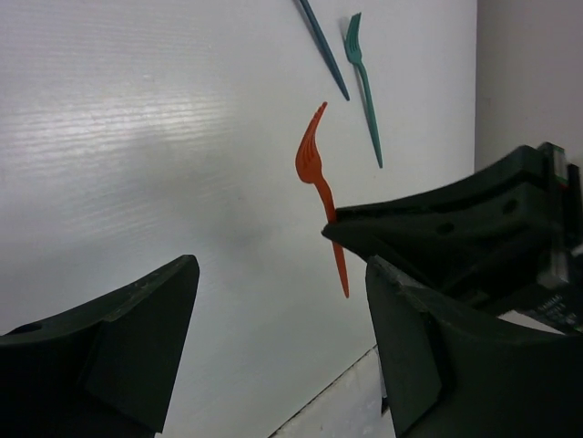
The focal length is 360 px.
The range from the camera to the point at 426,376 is 8.0 cm.
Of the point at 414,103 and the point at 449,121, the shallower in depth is the point at 414,103.
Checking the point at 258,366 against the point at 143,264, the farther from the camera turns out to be the point at 258,366.
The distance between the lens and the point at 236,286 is 32.1 cm.
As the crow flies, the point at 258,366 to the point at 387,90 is 35.5 cm.
